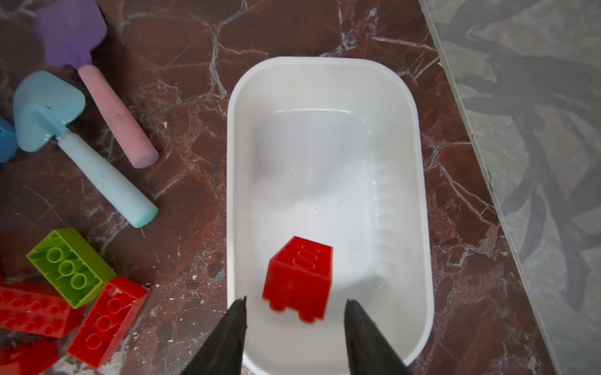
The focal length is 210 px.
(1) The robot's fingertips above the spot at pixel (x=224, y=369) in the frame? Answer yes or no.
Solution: Yes
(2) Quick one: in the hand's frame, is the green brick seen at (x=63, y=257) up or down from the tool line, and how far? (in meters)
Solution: Down 0.055m
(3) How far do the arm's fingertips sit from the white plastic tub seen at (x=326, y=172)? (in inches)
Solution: 6.4in
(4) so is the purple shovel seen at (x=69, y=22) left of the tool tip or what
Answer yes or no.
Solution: Yes
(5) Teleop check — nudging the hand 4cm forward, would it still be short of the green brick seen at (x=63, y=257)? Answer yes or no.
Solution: Yes
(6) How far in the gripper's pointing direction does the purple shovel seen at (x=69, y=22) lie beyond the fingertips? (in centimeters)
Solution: 20.4cm
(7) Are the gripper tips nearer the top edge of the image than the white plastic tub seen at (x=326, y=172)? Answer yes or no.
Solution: No
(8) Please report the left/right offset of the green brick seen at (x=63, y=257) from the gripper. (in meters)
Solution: Left 0.212m
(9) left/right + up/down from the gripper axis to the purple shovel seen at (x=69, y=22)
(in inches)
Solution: Left 8.8in; up 5.2in
